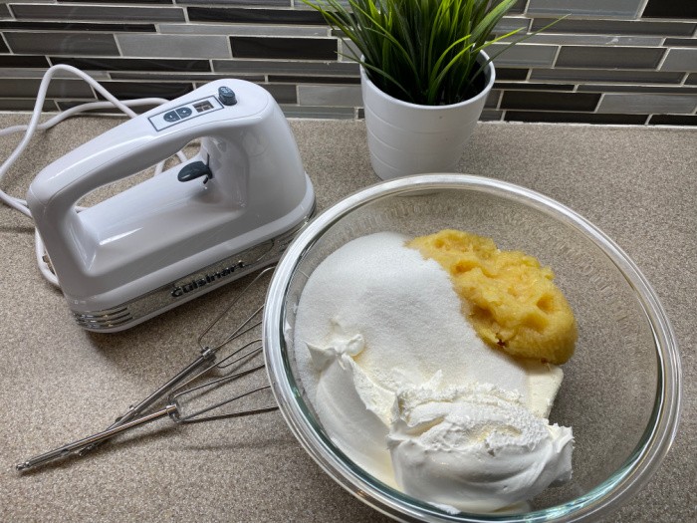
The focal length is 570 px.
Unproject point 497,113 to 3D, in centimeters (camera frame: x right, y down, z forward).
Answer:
(21, -21, 82)

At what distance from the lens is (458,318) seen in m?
0.51

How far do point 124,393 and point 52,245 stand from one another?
0.16 m

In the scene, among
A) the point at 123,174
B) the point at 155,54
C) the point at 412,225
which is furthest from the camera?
the point at 155,54

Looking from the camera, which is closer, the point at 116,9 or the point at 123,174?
the point at 123,174

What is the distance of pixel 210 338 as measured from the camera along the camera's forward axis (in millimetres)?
600

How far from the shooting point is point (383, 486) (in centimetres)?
41

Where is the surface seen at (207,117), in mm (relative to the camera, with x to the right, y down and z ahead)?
(-132, -135, 532)

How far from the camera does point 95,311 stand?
1.86ft

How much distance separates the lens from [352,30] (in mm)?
677

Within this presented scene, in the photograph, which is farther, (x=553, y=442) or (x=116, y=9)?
(x=116, y=9)

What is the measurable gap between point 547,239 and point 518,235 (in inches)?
1.2

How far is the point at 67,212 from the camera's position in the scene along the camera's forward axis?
510 millimetres

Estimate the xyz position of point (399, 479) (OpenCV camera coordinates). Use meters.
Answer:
(0.04, 0.17, 0.43)

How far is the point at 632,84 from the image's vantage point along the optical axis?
0.79 metres

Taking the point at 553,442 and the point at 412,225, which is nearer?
the point at 553,442

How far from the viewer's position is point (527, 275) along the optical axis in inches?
21.0

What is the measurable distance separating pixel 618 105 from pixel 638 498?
1.78 ft

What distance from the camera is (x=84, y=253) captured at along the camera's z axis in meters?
0.55

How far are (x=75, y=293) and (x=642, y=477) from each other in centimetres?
52

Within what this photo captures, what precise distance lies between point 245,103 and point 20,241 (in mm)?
339

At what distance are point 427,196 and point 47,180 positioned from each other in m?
0.36

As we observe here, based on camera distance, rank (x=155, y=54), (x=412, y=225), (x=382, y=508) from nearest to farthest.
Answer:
(x=382, y=508), (x=412, y=225), (x=155, y=54)
